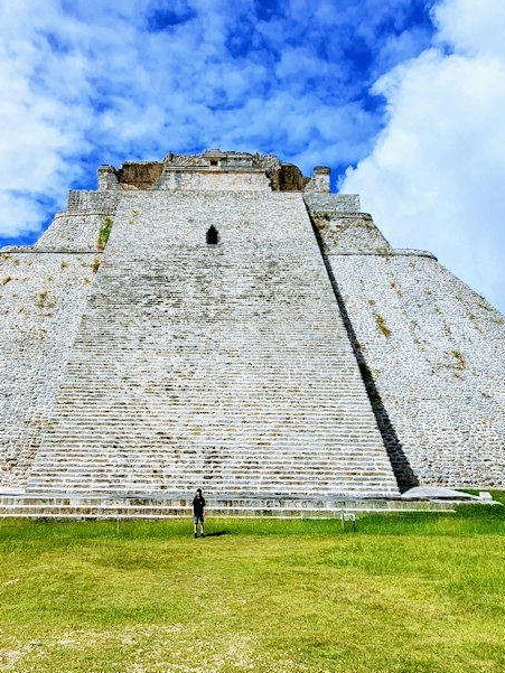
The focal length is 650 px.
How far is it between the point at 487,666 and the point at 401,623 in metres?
1.48

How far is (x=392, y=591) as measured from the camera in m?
9.75

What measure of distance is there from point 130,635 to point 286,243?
21800mm

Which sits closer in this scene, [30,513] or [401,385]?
[30,513]

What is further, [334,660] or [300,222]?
[300,222]

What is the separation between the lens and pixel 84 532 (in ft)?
46.8

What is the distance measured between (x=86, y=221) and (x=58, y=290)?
694 cm

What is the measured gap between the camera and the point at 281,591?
9.68 m

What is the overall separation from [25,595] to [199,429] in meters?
9.35

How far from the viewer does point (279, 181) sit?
1544 inches

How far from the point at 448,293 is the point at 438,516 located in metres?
13.0

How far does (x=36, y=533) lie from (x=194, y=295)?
11883mm

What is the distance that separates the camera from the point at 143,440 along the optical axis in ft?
59.5

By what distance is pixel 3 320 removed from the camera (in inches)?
911

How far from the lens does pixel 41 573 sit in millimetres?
10771

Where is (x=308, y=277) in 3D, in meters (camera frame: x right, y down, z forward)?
(2.15, -2.50, 25.84)

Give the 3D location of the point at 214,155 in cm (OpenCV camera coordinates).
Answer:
(-242, -1137, 3890)

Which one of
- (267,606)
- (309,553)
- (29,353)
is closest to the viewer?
(267,606)

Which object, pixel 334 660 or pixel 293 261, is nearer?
pixel 334 660

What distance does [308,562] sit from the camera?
38.0 feet

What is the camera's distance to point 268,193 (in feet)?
110

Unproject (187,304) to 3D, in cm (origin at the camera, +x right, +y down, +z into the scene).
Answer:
(-245, -131, 2376)

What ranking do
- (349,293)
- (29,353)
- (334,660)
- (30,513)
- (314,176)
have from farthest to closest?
1. (314,176)
2. (349,293)
3. (29,353)
4. (30,513)
5. (334,660)
